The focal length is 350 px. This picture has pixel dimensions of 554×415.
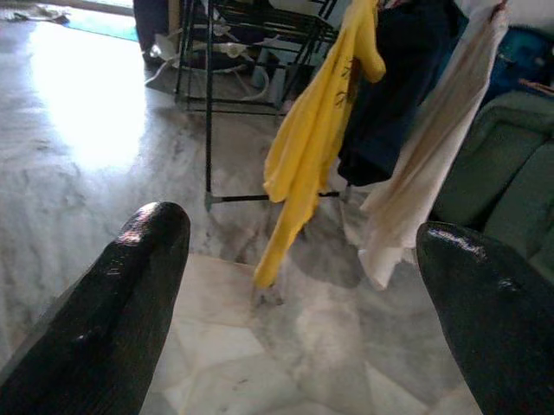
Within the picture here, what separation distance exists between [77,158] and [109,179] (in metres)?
0.16

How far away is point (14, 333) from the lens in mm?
742

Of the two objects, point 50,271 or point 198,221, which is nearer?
point 50,271

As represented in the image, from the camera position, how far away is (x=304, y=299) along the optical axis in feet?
3.26

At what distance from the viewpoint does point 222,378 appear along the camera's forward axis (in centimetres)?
78.1

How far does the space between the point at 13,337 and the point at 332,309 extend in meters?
0.75

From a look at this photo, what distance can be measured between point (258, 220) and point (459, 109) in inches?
28.19

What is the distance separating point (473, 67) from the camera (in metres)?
0.70

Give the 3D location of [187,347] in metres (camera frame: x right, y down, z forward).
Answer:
(-0.215, 0.328, 0.811)

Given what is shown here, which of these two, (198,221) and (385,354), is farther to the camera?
(198,221)

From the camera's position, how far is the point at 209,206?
1202 mm

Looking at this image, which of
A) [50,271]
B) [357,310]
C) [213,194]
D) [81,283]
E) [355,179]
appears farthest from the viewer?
[213,194]

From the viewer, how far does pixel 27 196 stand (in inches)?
40.68

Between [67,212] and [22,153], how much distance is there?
0.34 metres

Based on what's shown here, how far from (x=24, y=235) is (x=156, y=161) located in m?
0.51

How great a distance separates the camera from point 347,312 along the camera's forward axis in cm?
99.6

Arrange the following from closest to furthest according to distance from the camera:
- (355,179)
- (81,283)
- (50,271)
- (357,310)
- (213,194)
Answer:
(81,283), (355,179), (50,271), (357,310), (213,194)

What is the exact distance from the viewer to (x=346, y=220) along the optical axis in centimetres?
133.0

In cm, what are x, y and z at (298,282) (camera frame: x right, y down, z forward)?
(5.2, 22.5, 104.0)

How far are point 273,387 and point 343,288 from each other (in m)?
0.38

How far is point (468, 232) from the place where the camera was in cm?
8.6

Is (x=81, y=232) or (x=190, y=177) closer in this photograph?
(x=81, y=232)

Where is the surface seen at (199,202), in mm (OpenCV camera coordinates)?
(-277, -12, 1205)
